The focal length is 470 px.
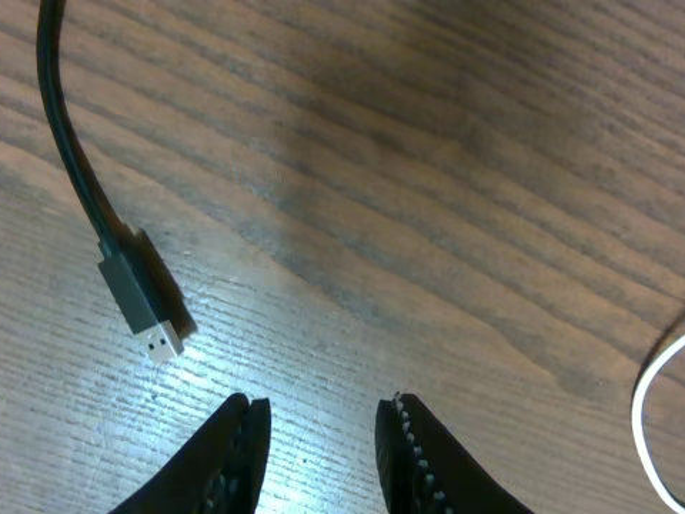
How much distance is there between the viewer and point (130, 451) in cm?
16.9

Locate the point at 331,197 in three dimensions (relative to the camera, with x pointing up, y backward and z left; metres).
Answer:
(0.020, -0.160, 0.004)

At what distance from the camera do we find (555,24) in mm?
157

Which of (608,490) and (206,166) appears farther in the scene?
(608,490)

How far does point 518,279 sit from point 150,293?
0.13m

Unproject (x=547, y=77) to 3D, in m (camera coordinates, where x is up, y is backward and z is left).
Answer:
(0.061, -0.159, -0.069)

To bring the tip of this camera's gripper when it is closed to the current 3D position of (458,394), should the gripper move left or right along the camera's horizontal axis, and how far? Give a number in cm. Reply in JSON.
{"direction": "right", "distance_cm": 4.8}

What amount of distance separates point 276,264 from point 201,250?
26 millimetres

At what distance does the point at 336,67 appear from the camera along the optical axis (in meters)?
0.15

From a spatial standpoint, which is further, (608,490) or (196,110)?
(608,490)

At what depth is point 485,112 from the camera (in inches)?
6.28

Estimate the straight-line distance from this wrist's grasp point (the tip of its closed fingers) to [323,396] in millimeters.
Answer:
78

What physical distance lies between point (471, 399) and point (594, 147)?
100 millimetres

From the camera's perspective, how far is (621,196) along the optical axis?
16.7 centimetres

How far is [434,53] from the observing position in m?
0.16

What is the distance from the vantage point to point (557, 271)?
170mm

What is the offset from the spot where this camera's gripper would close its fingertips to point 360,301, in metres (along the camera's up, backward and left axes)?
(0.018, -0.071, -0.011)

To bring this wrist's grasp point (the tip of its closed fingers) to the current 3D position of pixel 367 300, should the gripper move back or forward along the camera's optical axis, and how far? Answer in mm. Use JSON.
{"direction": "forward", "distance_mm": 71}

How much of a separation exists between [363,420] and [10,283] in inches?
5.33

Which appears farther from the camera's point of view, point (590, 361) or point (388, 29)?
point (590, 361)

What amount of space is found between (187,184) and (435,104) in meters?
0.09

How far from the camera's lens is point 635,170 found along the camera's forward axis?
0.546 feet

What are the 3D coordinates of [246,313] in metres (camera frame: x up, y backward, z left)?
(-0.020, -0.164, 0.034)

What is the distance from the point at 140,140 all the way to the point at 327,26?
0.239 ft

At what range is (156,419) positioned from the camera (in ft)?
0.55
